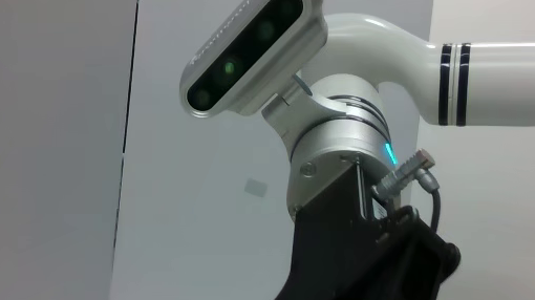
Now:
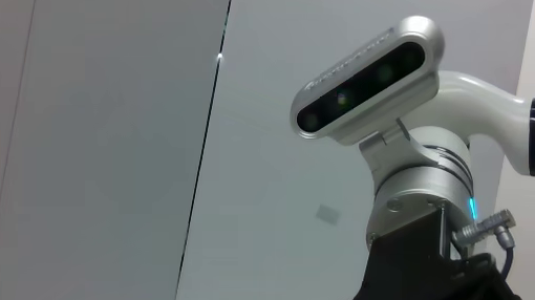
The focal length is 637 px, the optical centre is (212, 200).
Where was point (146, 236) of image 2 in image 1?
[73, 225]
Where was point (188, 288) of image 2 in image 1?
[122, 274]
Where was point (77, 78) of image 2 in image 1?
out of view
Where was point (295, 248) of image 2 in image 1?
[226, 224]
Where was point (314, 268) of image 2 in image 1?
[246, 242]
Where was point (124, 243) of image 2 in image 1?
[49, 235]
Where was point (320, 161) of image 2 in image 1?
[244, 135]
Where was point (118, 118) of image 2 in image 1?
[29, 105]
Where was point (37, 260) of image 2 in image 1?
out of view
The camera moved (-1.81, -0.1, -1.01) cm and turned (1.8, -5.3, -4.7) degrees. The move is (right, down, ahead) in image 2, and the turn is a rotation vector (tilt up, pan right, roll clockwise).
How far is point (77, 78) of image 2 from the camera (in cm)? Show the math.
Same point in image 1: out of view, so can't triangulate
Depth by eye ≈ 64.9 cm
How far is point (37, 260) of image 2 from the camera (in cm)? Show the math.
Same point in image 1: out of view, so can't triangulate
Depth by eye ≈ 63.6 cm
